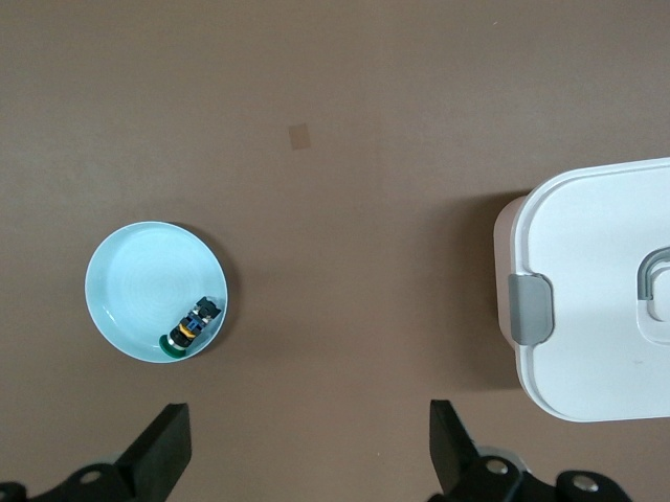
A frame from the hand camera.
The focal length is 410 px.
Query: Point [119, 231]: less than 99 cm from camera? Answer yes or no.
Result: Yes.
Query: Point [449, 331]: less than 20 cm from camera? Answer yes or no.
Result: No.
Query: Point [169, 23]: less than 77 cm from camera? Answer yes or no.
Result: Yes.
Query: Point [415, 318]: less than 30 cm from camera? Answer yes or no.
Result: No.
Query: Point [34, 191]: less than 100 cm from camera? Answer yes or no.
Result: Yes.
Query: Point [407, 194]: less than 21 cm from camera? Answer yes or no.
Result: No.
